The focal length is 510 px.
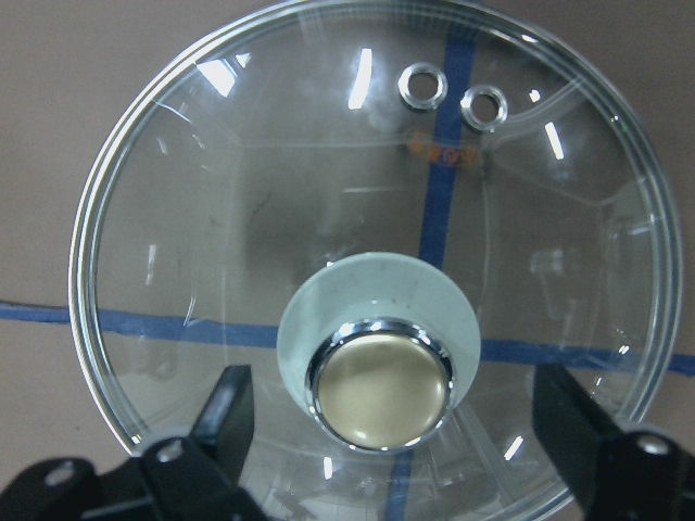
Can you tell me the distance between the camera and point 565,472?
0.419 feet

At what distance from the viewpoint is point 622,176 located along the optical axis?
0.197 metres

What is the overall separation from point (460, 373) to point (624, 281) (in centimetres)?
9.1

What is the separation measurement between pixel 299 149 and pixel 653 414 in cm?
19.3

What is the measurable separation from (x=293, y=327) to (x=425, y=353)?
0.045 metres

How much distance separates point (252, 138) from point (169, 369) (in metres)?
0.106

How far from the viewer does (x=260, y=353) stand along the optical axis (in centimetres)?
21.8

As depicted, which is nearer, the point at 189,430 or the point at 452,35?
the point at 189,430

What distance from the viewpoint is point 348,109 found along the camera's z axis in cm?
19.0

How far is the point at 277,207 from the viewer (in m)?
0.200

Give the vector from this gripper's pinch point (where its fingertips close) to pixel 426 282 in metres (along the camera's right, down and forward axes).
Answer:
(0.011, -0.031, 0.006)

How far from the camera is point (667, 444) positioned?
0.332 feet

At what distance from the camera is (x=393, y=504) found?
240 millimetres

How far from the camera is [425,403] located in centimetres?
14.5

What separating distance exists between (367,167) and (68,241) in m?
0.123

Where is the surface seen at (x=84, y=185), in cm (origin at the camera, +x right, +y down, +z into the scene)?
(-10.6, -2.9, 19.7)

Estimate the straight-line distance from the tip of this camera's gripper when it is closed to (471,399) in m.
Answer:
0.080

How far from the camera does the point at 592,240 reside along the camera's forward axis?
0.204 meters

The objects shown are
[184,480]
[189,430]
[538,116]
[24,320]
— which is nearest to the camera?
[184,480]

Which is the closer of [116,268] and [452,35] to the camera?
[452,35]

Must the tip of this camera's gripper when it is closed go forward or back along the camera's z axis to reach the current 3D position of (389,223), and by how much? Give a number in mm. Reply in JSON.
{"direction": "forward", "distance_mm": 43}

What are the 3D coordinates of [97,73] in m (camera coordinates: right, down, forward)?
(-0.095, -0.068, 0.186)

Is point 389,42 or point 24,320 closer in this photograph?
point 389,42

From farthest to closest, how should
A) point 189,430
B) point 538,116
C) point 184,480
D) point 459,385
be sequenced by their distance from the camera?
point 538,116
point 459,385
point 189,430
point 184,480

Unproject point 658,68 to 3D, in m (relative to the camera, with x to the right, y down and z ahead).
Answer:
(0.111, -0.070, 0.186)

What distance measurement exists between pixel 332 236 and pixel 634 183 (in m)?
0.120

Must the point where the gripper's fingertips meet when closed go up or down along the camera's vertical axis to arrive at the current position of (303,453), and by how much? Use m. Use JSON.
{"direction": "down", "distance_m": 0.050}
